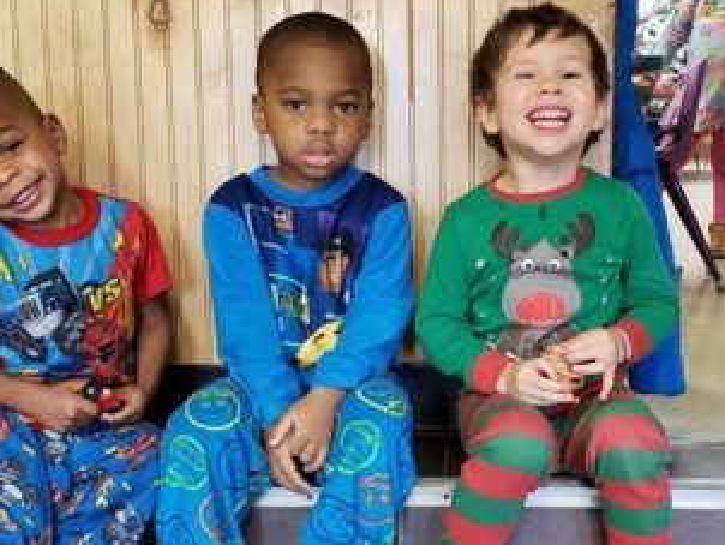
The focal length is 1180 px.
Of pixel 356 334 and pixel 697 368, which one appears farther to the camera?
pixel 697 368

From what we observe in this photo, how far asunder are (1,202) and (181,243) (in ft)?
1.13

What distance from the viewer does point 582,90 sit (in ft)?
5.14

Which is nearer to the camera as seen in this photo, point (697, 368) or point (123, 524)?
point (123, 524)

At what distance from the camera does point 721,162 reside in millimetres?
3863

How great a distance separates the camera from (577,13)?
171 cm

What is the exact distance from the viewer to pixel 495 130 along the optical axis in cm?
163

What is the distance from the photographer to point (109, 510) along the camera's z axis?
1.59 m

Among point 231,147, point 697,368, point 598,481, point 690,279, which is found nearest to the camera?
point 598,481

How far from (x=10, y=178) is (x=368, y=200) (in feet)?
1.56

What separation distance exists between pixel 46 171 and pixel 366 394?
1.71 ft

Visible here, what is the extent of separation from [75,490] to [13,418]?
0.12m

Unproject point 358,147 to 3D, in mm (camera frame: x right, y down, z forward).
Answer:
(-4, -187, 1782)

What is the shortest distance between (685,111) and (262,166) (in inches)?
91.0

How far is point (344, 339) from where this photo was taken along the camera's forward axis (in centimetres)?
162

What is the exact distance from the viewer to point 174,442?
153 cm

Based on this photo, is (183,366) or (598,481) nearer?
(598,481)

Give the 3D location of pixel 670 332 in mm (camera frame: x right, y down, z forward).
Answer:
(443, 86, 1657)

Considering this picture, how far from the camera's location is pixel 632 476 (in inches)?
56.5

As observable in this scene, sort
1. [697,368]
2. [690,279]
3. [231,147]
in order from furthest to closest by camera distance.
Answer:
1. [690,279]
2. [697,368]
3. [231,147]

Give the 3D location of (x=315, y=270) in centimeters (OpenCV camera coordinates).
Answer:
(-6, 0, 168)

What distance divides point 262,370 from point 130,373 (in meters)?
0.24

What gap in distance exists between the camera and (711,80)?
3.77 meters
